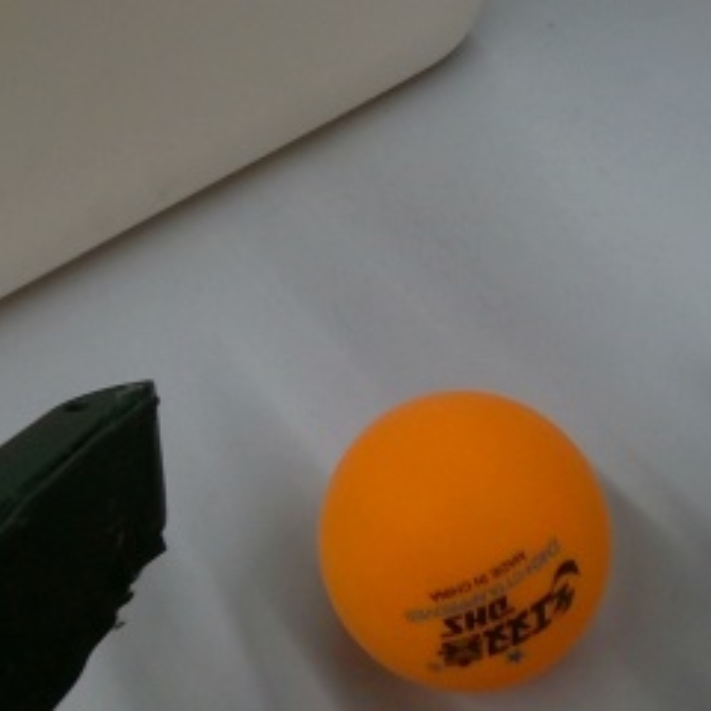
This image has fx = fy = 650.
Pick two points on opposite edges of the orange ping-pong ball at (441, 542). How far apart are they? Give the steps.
Physical span ≈ 3.7 cm
Opposite edges: (321, 542), (608, 542)
Apparent span = 608 − 321 = 287 px
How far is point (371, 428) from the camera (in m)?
0.090
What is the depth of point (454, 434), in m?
0.081
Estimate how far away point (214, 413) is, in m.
0.127
